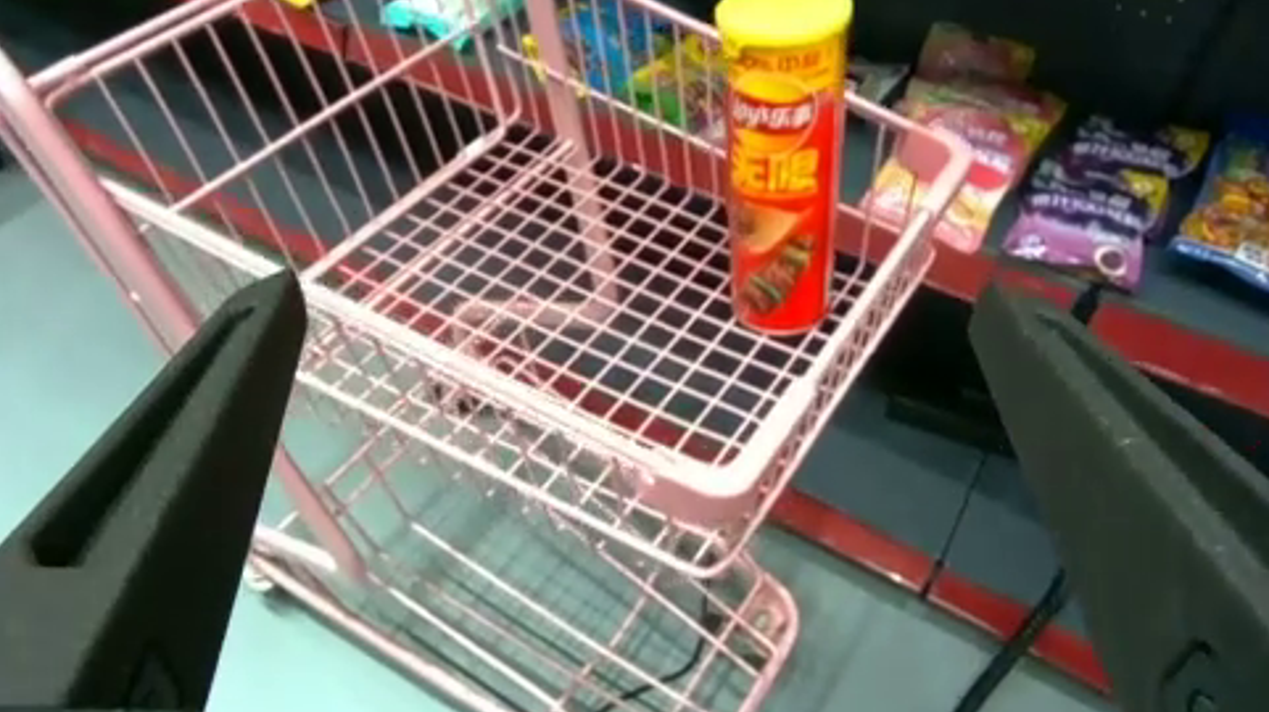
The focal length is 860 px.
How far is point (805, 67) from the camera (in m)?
0.438
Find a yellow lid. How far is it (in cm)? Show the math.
Location: (787, 14)
Opposite edges: (715, 15), (850, 10)
Size in pixels = √((850 - 715)² + (15 - 10)²) = 135 px
True size ≈ 6.8 cm
Depth = focal length · true size / size in pixels = 860 · 6.8 / 135 = 43.3 cm
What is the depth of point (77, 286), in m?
1.517
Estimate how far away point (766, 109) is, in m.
0.460
